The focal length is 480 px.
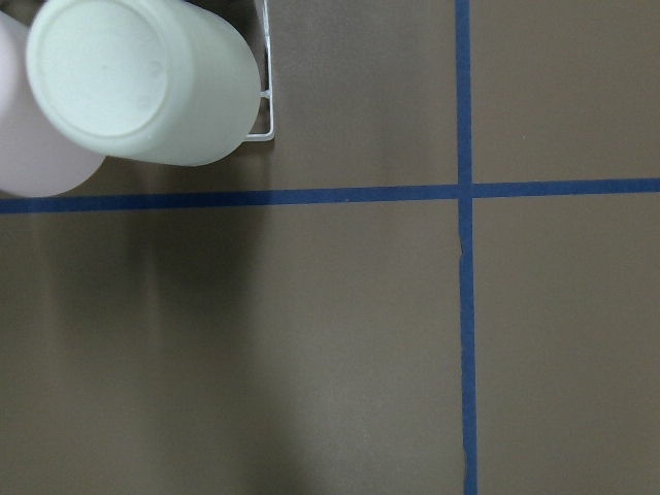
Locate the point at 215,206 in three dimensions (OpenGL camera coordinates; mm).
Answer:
(-78, 26, -320)

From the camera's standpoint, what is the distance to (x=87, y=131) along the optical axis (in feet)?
0.525

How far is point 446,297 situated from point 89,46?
0.844ft

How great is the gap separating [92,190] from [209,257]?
0.089 meters

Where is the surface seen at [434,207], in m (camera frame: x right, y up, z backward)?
(0.071, 0.026, -0.327)

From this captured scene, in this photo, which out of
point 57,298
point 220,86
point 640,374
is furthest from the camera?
point 640,374

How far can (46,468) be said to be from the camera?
32.3cm

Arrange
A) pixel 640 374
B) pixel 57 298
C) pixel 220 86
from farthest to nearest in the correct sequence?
pixel 640 374
pixel 57 298
pixel 220 86

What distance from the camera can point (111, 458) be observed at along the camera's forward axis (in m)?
0.325

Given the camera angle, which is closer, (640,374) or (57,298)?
(57,298)

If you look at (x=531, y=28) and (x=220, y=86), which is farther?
(x=531, y=28)

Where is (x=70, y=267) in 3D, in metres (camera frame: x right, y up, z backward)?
(-0.174, -0.014, -0.318)

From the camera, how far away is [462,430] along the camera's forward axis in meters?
0.336

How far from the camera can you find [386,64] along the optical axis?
0.321 meters

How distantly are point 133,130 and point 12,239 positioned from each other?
0.215 meters

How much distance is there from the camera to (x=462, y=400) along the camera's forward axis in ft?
1.099

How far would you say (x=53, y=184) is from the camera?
0.218 metres

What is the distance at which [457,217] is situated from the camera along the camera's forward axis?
329 mm

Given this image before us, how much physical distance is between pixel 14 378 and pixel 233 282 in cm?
16.0

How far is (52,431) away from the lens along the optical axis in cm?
32.2

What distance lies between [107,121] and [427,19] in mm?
241

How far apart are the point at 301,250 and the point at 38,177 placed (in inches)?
6.41
